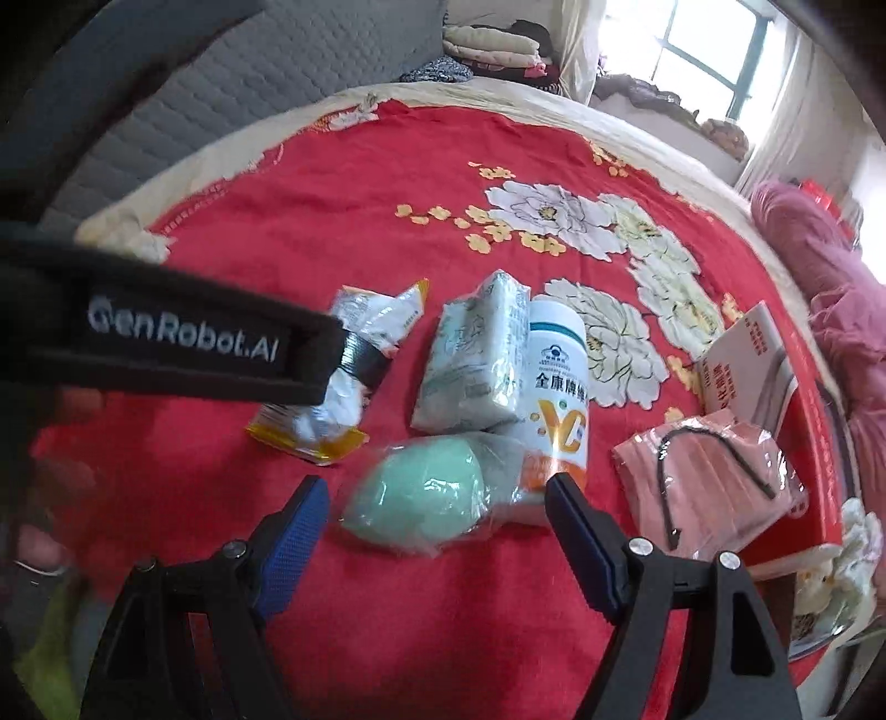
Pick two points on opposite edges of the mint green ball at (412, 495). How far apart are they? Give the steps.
True size: about 3.9 cm
Edges: (388, 454), (441, 543)
Apparent size = sqrt((441 - 388)^2 + (543 - 454)^2) = 104 px
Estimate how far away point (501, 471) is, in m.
0.126
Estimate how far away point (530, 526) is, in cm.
14.2
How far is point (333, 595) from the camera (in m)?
0.114
